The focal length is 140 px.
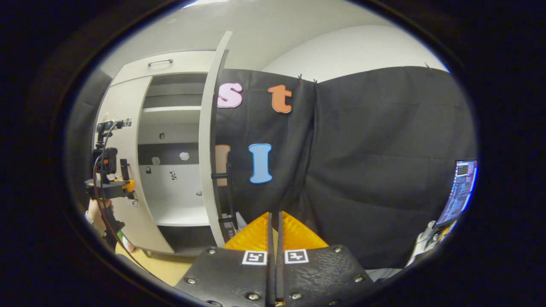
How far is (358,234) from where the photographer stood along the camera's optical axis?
21.36 inches

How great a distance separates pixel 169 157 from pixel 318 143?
35.83 inches

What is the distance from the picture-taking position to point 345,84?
0.702 m

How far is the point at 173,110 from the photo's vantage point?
0.349m

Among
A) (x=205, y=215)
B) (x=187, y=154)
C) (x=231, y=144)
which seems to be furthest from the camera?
(x=231, y=144)

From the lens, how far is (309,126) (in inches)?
36.53

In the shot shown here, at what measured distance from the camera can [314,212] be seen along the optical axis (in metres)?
0.871

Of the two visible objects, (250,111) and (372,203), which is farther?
(250,111)

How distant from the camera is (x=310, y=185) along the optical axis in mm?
901

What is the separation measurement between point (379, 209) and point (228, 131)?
3.254 feet

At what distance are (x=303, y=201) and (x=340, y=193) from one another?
34.5cm

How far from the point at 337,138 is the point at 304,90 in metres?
0.489

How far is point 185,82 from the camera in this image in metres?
0.406

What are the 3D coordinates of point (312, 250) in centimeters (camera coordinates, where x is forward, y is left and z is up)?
(6.4, -2.4, -6.7)

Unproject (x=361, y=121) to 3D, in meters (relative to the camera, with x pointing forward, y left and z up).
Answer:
(0.627, -0.491, 0.222)

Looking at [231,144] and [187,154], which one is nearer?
[187,154]

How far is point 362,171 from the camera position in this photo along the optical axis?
23.96 inches
